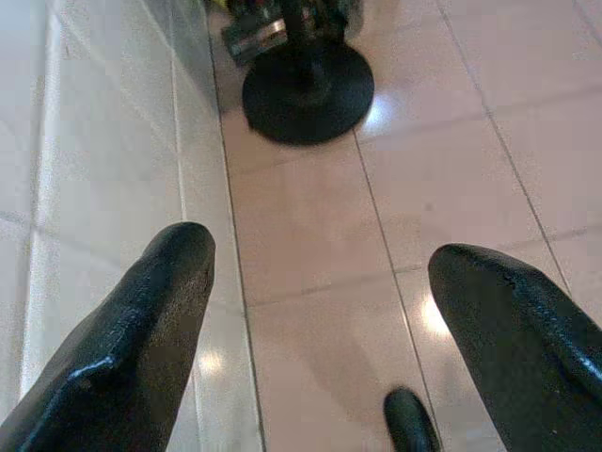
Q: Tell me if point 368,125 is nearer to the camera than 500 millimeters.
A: No
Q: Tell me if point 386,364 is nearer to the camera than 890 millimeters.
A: Yes
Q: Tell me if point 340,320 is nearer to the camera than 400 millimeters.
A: No
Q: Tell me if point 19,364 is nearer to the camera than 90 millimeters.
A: No
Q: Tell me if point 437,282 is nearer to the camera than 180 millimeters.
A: Yes
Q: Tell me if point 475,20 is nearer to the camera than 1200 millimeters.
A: Yes
